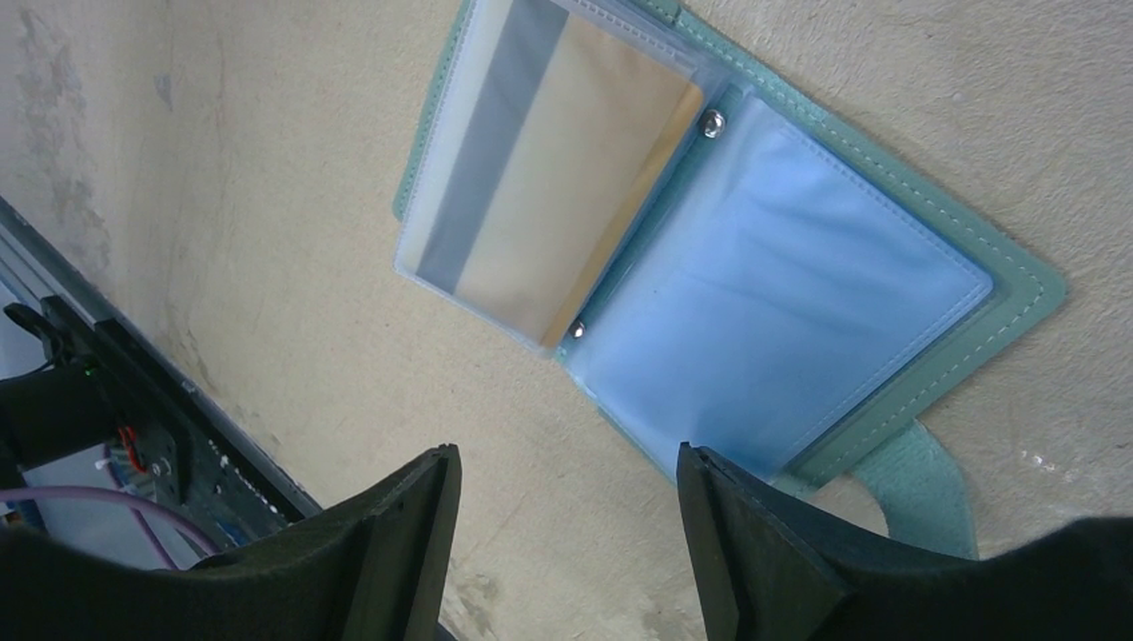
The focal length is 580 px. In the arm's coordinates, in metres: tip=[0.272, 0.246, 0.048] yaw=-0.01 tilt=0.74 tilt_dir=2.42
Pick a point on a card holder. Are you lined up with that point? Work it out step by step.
Card holder: pixel (1016, 287)
Where the gripper would land if lowered straight down: (623, 428)
Offset right in the image ~ 0.084 m
Offset up in the image ~ 0.052 m
Image right, in the arm's axes = (cos(yaw), sin(yaw)) = (cos(-0.01), sin(-0.01)) = (1.000, -0.010)
Image up, in the arm's axes = (-sin(yaw), cos(yaw)) = (0.010, 1.000)
Move = offset right * image right + offset up * image up = 0.084 * (1.000, -0.010) + 0.052 * (0.010, 1.000) = (0.085, 0.051) m
Goal = tip + move = (0.272, 0.246) + (0.085, 0.051) = (0.357, 0.297) m
Distance to move = sqrt(0.085**2 + 0.051**2) = 0.099 m
Lined up (within 0.02 m)? 0.099 >= 0.02, so no
